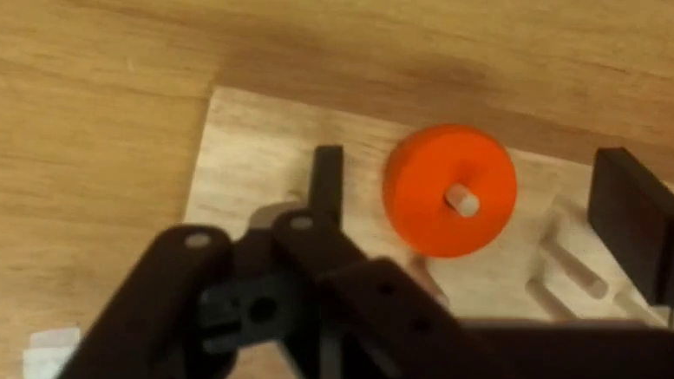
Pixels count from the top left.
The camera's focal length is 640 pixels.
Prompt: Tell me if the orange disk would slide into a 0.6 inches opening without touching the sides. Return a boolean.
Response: False

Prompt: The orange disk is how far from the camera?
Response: Around 6.4 inches.

